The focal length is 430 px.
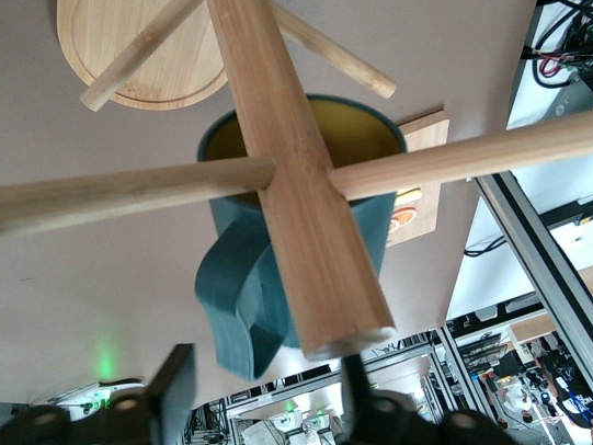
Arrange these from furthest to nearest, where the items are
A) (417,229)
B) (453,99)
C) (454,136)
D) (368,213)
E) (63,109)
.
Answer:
1. (417,229)
2. (454,136)
3. (453,99)
4. (63,109)
5. (368,213)

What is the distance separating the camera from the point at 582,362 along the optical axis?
49.8cm

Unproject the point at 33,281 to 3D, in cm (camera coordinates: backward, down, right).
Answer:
(-59.3, 8.3, -37.1)

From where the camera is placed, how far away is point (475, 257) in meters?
1.032

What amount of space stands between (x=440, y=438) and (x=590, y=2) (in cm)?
50.2

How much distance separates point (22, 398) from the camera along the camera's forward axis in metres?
1.034

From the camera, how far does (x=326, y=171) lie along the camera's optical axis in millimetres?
121

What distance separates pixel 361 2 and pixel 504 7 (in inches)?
6.05

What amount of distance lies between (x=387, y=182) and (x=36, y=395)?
48.73 inches

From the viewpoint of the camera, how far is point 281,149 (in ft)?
0.405

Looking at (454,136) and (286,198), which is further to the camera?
(454,136)

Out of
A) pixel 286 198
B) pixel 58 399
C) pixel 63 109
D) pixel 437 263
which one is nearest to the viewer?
pixel 286 198

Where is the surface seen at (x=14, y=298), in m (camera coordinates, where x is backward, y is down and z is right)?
(-0.619, 0.112, -0.416)

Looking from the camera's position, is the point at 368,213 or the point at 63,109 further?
the point at 63,109

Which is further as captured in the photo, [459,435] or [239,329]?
[239,329]

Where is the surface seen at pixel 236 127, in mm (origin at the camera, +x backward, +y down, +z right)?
(-165, -37, -23)

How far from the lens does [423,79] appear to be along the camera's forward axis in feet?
1.516

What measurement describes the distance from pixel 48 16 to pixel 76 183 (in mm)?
285

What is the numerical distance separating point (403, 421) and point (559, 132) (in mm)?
79

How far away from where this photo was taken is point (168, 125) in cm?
41.9

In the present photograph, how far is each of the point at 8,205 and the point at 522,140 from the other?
108 mm

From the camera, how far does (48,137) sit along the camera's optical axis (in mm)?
390

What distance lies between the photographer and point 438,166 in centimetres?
10.6
